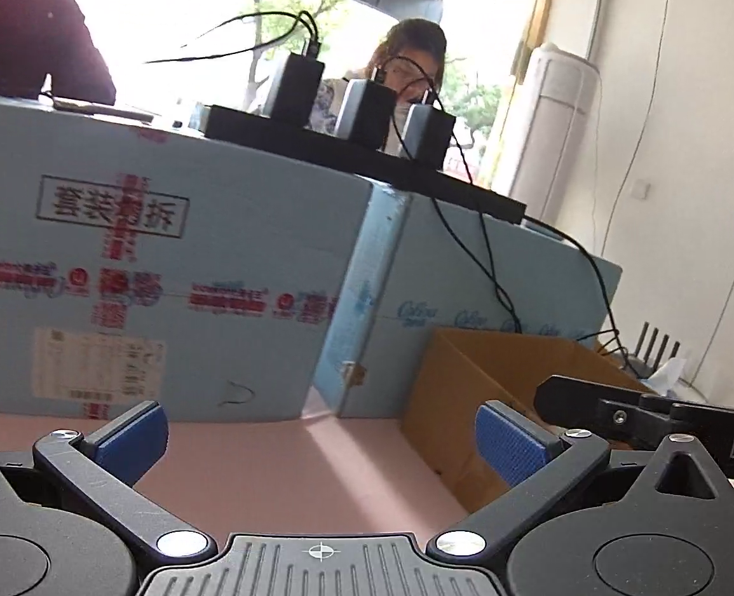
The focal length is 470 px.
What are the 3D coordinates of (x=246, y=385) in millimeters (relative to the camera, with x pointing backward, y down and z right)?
(-473, 91, -123)

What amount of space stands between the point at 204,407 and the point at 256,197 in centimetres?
22.0

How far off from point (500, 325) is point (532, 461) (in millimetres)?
539

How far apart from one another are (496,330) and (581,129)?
1.68 metres

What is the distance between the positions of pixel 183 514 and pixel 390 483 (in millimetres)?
220

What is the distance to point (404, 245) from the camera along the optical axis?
50.8cm

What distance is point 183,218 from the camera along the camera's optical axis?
37.7 cm

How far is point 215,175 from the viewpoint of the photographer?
377 mm

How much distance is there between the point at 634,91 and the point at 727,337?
1249 mm

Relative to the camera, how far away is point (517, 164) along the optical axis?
197.3 centimetres

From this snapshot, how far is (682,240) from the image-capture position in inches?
68.46

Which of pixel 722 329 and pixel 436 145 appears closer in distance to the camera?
pixel 436 145

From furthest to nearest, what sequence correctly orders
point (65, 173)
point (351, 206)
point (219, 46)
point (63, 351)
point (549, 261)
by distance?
point (219, 46), point (549, 261), point (351, 206), point (63, 351), point (65, 173)

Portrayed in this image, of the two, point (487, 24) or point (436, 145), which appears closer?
point (436, 145)

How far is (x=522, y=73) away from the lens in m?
2.47

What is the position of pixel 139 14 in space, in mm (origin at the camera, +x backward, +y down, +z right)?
(-2620, -2007, -1558)

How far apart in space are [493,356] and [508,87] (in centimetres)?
247.7

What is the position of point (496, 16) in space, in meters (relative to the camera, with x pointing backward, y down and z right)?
(-3.013, -2.090, 1.017)

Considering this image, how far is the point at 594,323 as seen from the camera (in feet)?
2.40

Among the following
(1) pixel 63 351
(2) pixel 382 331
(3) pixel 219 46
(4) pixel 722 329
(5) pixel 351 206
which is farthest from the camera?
(3) pixel 219 46

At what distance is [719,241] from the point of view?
1.58 m

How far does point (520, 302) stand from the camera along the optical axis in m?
0.63

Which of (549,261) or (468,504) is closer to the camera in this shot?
(468,504)
